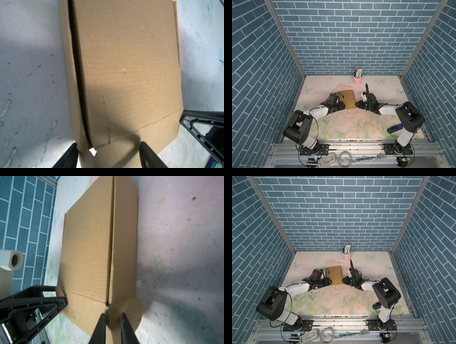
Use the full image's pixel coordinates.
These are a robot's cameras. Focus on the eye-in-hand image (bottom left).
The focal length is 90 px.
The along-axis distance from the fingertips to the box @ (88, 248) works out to 5.7 centimeters.
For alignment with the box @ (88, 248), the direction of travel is left.
